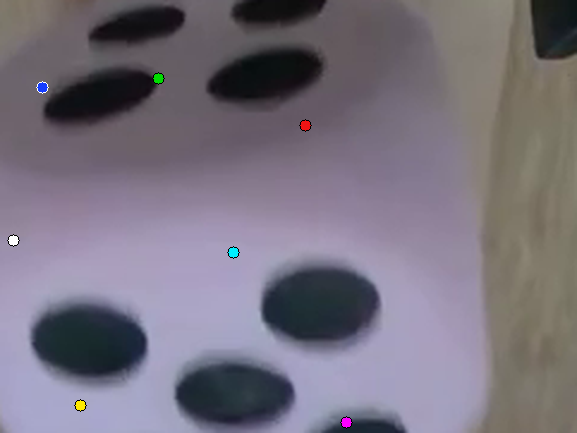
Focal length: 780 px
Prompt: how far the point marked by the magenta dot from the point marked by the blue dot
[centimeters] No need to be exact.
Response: 7 cm

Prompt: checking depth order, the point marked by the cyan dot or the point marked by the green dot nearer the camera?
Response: the point marked by the cyan dot

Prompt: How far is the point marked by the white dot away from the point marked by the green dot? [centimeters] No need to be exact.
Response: 3 cm

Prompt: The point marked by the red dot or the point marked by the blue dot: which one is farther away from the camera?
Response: the point marked by the blue dot

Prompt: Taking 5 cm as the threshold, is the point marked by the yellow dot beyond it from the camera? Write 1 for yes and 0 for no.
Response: 1

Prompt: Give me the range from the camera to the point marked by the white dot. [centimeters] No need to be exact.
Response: 10 cm

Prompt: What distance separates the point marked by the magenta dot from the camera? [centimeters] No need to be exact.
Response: 12 cm

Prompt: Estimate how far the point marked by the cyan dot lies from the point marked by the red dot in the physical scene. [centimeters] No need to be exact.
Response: 2 cm

